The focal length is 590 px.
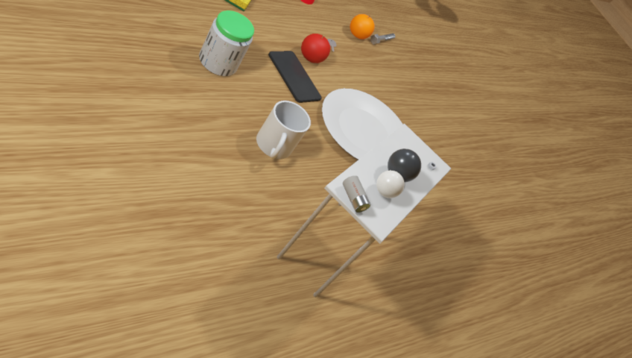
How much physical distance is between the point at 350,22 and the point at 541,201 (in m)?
0.69

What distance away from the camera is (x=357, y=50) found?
5.197 ft

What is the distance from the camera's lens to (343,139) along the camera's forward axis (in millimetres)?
1323

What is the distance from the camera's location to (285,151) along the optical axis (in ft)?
3.91

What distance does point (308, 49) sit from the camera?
1.41 meters

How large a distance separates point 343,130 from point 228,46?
0.32 metres

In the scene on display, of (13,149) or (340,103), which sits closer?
(13,149)

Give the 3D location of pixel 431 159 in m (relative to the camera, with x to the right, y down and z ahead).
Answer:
(0.204, -0.033, 1.047)

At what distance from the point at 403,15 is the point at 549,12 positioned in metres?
0.93

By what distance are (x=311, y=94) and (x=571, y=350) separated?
79.8 centimetres

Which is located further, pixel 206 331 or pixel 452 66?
pixel 452 66

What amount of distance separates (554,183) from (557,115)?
1.156 feet

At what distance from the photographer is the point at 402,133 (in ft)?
3.46

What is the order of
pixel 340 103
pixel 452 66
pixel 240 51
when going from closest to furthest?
pixel 240 51, pixel 340 103, pixel 452 66

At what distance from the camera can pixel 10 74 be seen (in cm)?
102.7

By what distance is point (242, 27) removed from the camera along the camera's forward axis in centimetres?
121.7

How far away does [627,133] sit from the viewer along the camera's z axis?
6.803ft

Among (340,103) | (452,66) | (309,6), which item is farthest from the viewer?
(452,66)

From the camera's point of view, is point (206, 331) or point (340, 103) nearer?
point (206, 331)

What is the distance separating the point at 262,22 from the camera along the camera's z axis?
1.46m

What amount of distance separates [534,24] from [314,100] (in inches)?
51.16

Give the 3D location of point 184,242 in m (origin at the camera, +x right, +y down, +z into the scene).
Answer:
(-0.219, 0.106, 0.991)

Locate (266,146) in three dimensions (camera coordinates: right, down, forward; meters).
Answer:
(-0.099, -0.065, 1.188)
